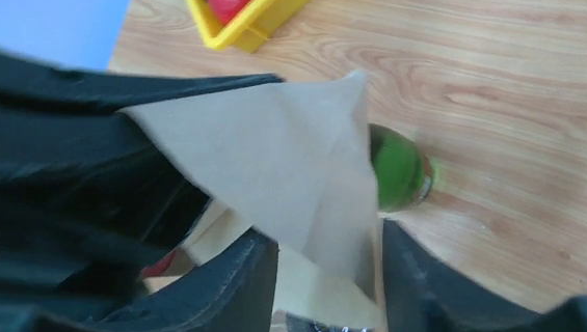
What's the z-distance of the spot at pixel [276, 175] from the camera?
around 14.3 cm
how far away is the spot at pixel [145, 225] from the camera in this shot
around 15.5 cm
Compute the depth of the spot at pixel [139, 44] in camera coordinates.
around 69.4 cm
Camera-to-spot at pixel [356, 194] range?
around 16.2 cm
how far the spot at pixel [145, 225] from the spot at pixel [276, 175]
around 5.0 cm
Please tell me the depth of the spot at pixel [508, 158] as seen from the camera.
around 35.8 cm
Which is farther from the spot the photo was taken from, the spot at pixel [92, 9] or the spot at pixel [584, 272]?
the spot at pixel [92, 9]
